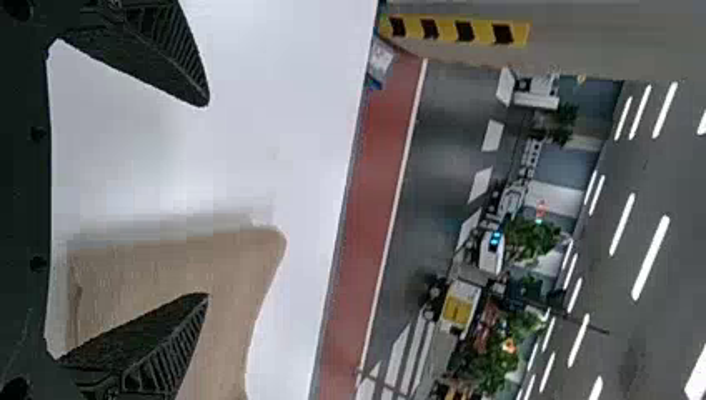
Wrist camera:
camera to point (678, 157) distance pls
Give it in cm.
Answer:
Maybe 529 cm.
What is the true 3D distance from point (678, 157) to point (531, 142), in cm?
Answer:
My estimate is 810 cm.
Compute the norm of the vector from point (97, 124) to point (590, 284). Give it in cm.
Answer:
It comes to 998 cm.
